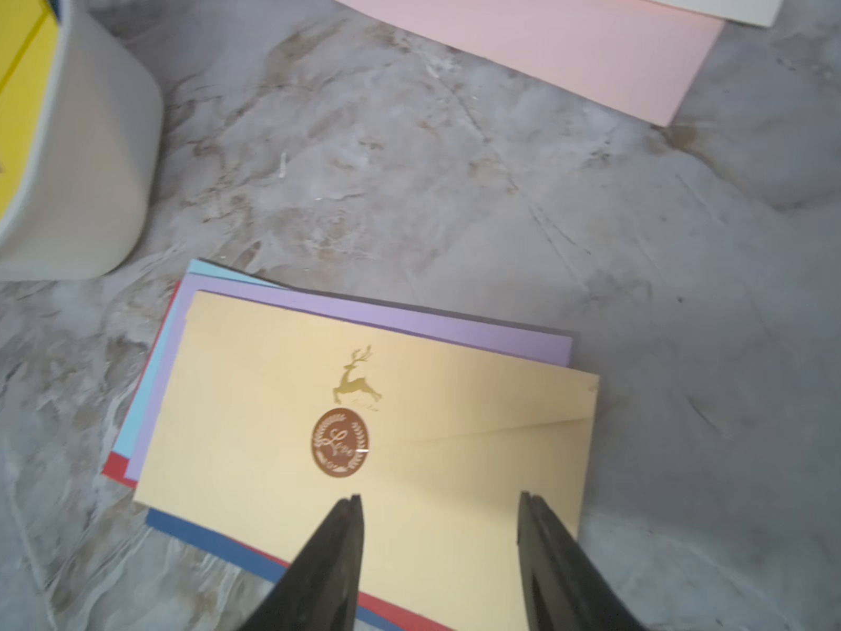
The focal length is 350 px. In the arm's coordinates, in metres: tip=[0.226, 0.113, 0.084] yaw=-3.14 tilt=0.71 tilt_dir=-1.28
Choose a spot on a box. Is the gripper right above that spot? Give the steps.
Box: at (91, 165)
Spot straight below the gripper: (477, 466)
Offset right in the image ≈ -0.198 m
Offset up in the image ≈ 0.139 m
Image right, in the arm's axes = (cos(yaw), sin(yaw)) = (cos(-3.14), sin(-3.14)) = (-1.000, -0.002)
Image up, in the arm's axes = (-sin(yaw), cos(yaw)) = (0.002, -1.000)
Move = offset right × image right + offset up × image up = -0.198 × (-1.000, -0.002) + 0.139 × (0.002, -1.000) = (0.198, -0.139) m
Goal = tip + move = (0.226, 0.113) + (0.198, -0.139) = (0.424, -0.026) m
Distance to move = √(0.198² + (-0.139)²) = 0.242 m
Lined up (within 0.02 m)? 0.242 ≥ 0.02, so no
